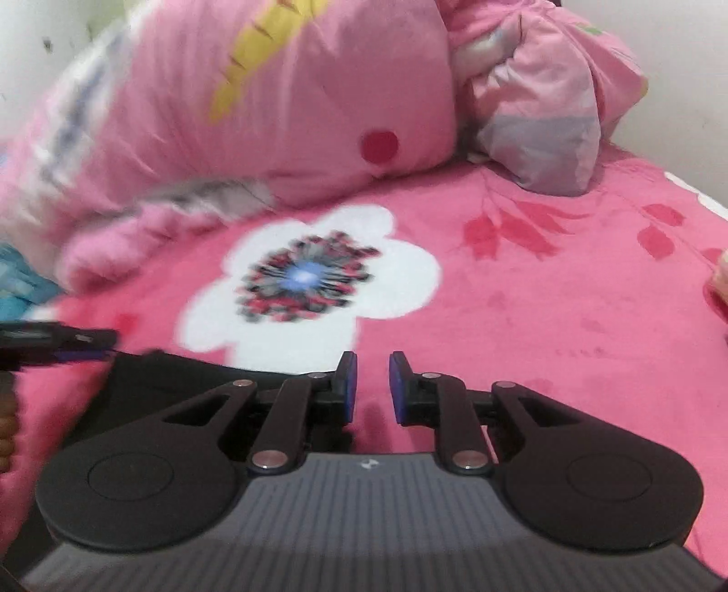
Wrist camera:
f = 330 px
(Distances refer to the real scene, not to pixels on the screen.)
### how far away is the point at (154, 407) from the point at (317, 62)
0.345 m.

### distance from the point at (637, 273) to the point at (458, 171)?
0.269 m.

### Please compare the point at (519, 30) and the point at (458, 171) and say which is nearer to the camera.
The point at (519, 30).

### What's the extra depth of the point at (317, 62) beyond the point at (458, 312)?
0.075 m.

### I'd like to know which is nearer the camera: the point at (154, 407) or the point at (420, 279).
The point at (154, 407).

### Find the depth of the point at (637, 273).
0.205 m.

